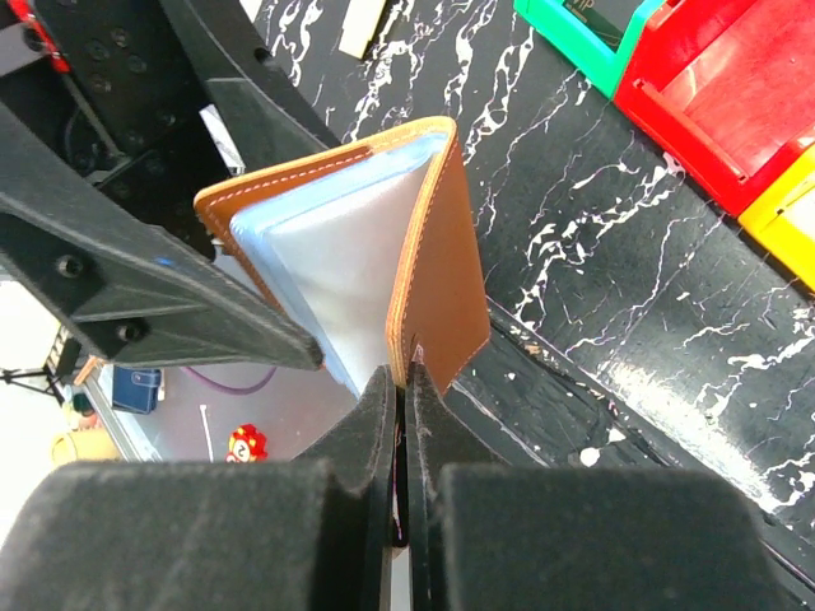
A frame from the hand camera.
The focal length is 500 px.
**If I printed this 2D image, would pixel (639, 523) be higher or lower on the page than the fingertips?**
Pixel (639, 523) is lower in the 2D image.

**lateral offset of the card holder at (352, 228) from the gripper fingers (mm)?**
Just about 15 millimeters left.

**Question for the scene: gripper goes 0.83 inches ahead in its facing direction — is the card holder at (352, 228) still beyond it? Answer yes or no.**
yes

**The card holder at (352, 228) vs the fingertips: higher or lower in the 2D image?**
In the 2D image, the card holder at (352, 228) appears higher than the fingertips.

